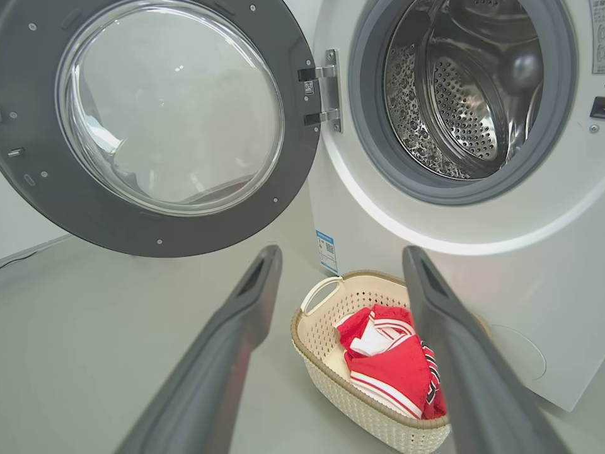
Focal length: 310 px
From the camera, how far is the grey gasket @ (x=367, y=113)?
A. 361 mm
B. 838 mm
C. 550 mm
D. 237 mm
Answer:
C
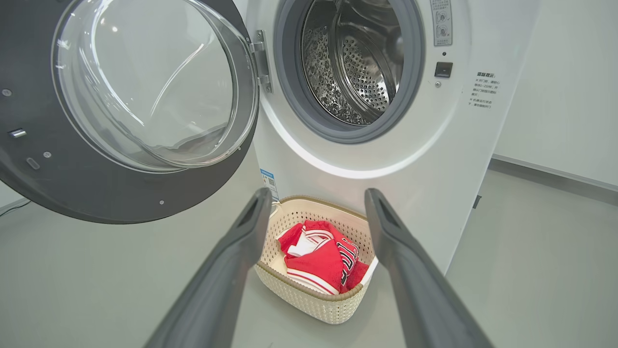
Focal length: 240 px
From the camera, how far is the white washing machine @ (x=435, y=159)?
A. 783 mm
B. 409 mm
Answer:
B
